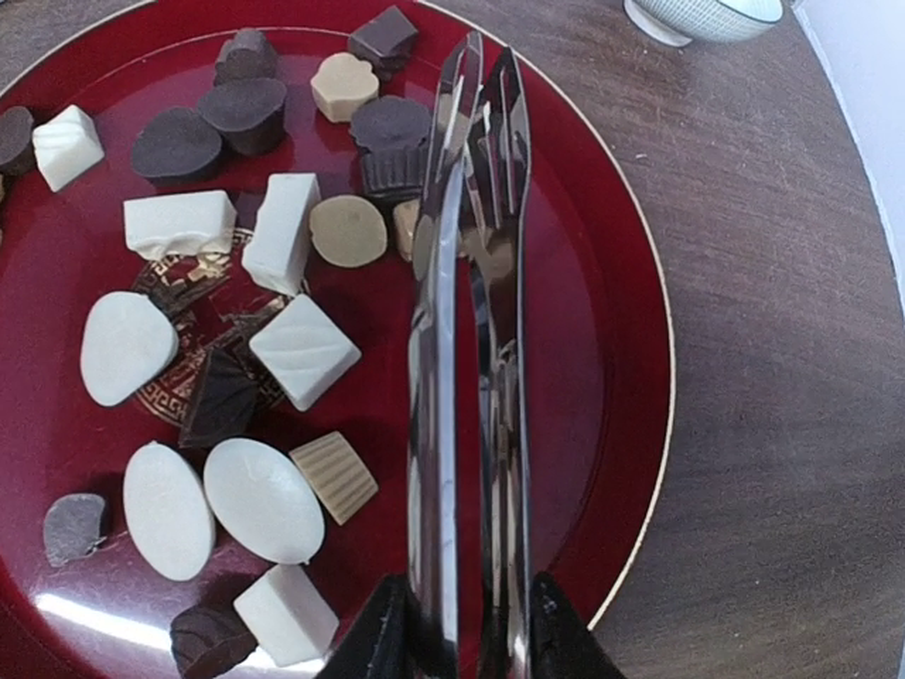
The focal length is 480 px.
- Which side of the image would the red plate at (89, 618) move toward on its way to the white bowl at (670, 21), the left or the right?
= right
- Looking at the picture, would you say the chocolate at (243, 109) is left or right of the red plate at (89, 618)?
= right
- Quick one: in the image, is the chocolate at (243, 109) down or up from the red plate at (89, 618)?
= up
